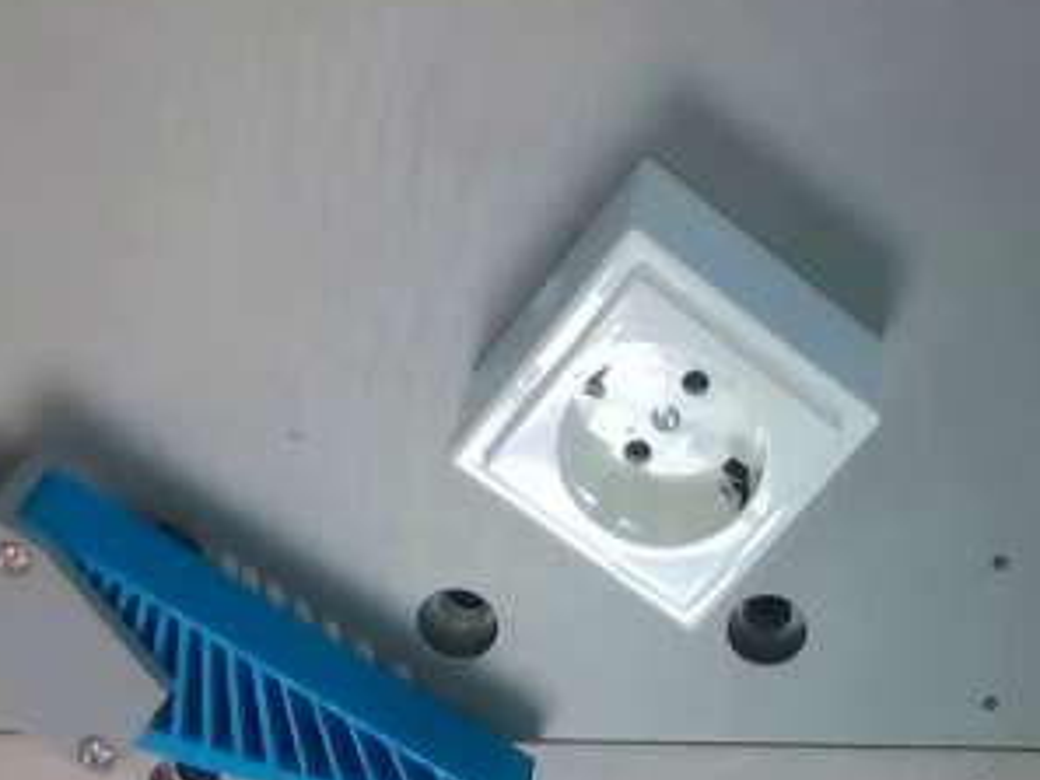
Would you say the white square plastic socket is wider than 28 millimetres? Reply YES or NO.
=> YES
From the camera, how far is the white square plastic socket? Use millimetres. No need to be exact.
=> 419 millimetres
